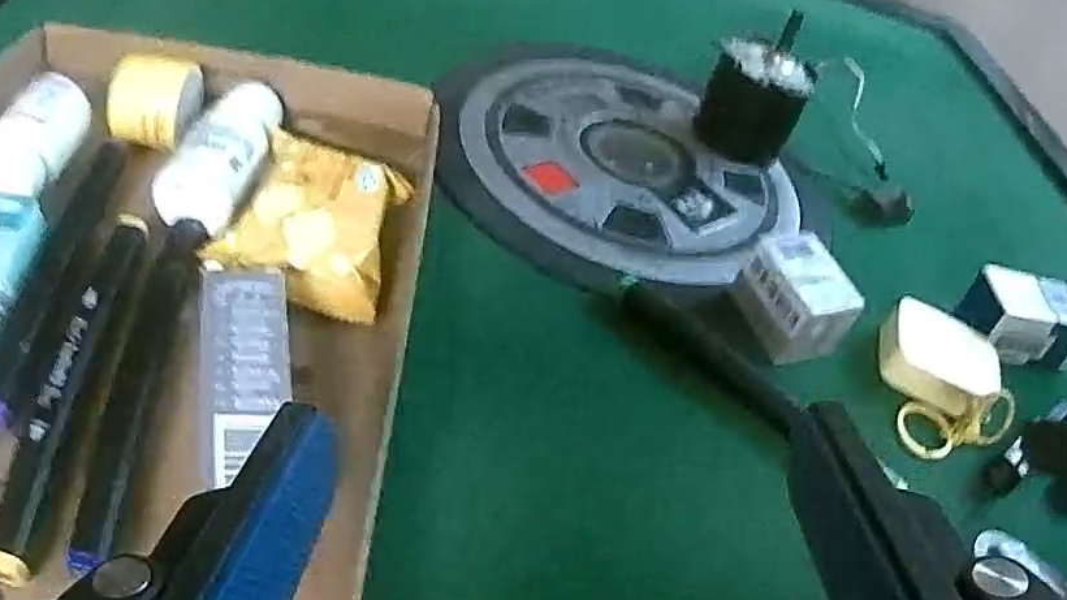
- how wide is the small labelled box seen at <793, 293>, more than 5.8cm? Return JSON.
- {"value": false}
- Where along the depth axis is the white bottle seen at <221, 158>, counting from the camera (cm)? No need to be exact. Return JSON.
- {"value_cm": 27}
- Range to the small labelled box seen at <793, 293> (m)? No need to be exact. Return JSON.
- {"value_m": 0.31}
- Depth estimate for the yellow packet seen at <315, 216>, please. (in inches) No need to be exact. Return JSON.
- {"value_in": 11}
